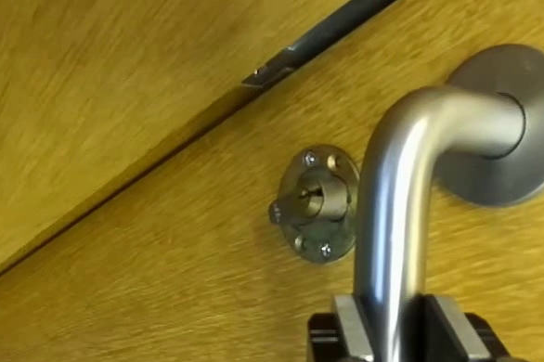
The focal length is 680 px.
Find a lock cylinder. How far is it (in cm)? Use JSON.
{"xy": [319, 204], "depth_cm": 24.8}
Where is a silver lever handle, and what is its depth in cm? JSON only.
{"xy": [395, 204], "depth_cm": 16.3}
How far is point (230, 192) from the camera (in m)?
0.302
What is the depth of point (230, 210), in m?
0.304
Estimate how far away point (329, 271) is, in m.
0.264
